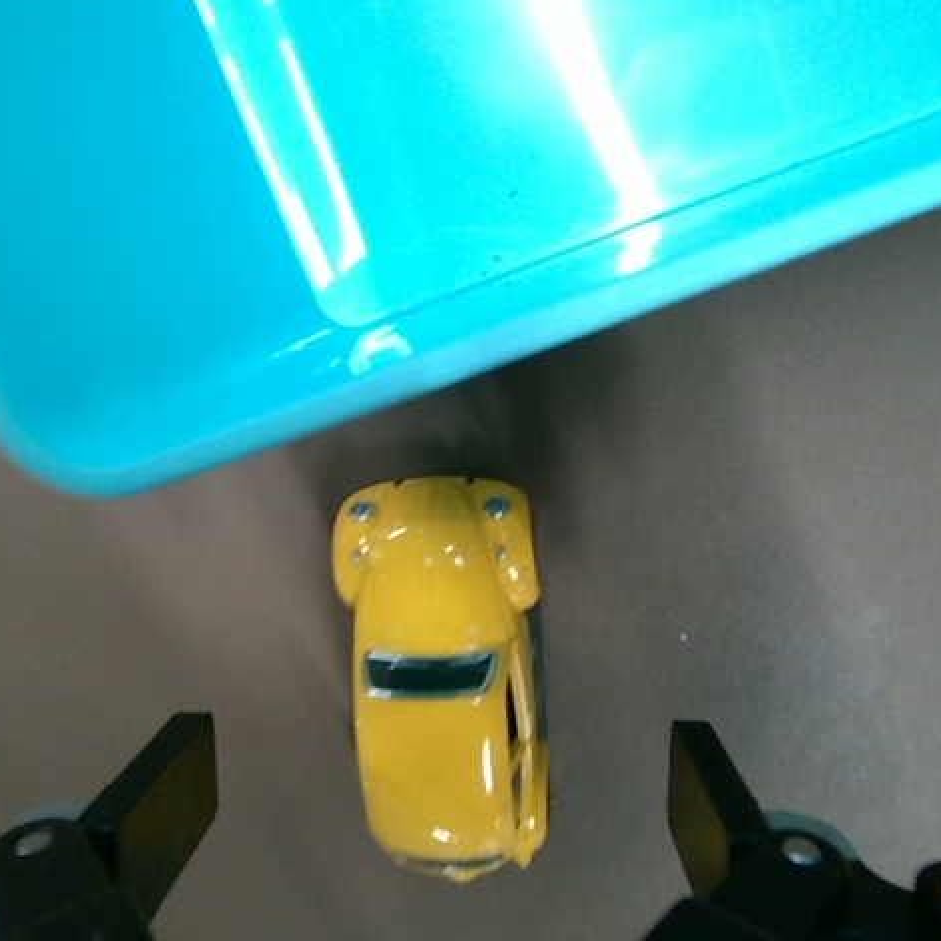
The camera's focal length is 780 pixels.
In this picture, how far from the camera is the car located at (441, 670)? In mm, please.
168
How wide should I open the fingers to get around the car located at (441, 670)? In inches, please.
1.8
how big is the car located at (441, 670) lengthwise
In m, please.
0.093
